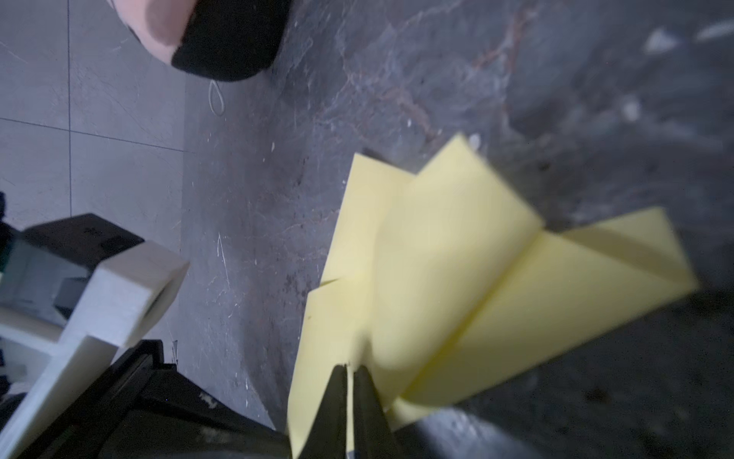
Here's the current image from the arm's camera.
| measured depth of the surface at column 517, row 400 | 58 mm |
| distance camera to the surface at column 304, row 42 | 137 mm |
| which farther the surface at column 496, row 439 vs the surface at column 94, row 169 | the surface at column 94, row 169 |
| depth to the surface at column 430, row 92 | 77 mm |
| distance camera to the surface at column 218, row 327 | 274 mm |
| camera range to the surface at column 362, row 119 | 100 mm |
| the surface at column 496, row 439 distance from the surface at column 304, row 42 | 170 mm |
